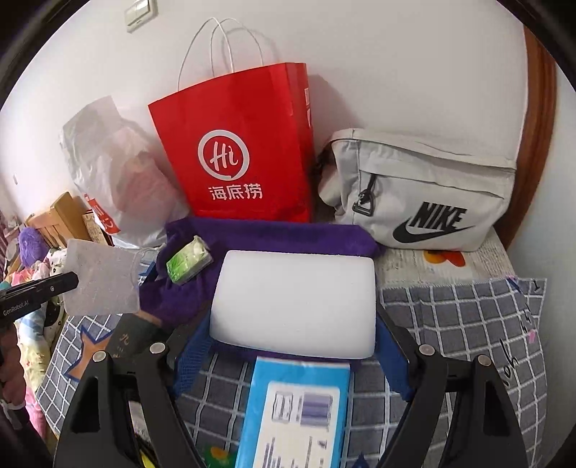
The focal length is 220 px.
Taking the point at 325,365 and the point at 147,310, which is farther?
the point at 147,310

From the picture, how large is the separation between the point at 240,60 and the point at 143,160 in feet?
0.857

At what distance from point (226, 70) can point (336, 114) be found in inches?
8.37

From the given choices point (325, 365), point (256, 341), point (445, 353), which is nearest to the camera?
point (256, 341)

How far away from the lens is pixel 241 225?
374 mm

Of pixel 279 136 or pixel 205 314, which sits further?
pixel 279 136

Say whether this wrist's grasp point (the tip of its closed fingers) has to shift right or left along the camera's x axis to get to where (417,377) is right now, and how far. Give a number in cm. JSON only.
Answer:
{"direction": "right", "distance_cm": 4.3}

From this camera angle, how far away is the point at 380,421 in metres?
0.168

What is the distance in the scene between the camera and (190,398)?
20.6 cm

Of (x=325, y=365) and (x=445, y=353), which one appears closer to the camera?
(x=325, y=365)

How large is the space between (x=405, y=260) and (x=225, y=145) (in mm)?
322

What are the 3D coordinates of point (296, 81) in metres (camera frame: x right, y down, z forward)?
(0.005, -0.213, 0.233)

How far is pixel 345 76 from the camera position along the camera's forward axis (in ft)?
0.922

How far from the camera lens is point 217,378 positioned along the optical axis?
22.6 cm

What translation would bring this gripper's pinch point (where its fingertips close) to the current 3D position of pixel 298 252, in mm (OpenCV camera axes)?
(8, -25, 222)

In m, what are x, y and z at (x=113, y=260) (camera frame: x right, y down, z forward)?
(-0.195, 0.017, 0.184)

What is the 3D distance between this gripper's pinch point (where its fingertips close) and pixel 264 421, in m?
0.119

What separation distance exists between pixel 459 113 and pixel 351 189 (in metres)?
0.277

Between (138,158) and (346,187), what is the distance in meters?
0.383

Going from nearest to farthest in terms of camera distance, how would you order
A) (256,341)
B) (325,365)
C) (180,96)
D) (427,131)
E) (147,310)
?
1. (256,341)
2. (325,365)
3. (180,96)
4. (147,310)
5. (427,131)

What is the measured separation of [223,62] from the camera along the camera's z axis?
0.278 m

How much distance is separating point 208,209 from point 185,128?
0.517 feet

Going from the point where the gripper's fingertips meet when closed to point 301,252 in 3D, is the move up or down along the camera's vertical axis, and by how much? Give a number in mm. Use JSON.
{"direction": "up", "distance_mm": 25}

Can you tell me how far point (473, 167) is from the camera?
232mm

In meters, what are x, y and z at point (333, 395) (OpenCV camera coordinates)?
(0.035, 0.129, 0.156)

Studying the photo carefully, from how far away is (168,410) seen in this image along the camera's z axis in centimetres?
4.2

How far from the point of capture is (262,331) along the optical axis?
0.092 meters
